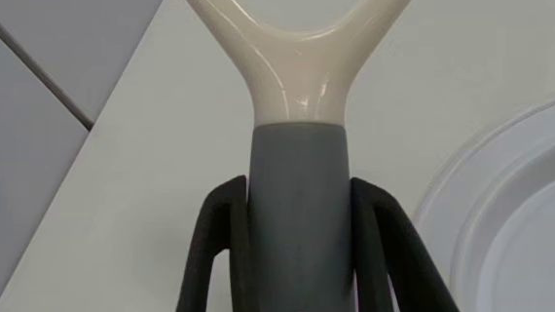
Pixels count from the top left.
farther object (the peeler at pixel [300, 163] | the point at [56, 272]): the point at [56, 272]
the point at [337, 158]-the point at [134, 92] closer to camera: the point at [337, 158]
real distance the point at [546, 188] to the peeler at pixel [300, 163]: 6.9 centimeters
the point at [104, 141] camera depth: 27.1 centimeters
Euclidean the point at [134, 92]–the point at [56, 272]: 8.9 centimeters
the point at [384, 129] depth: 22.4 centimeters
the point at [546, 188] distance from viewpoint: 15.0 centimeters
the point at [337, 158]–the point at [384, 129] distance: 10.8 centimeters
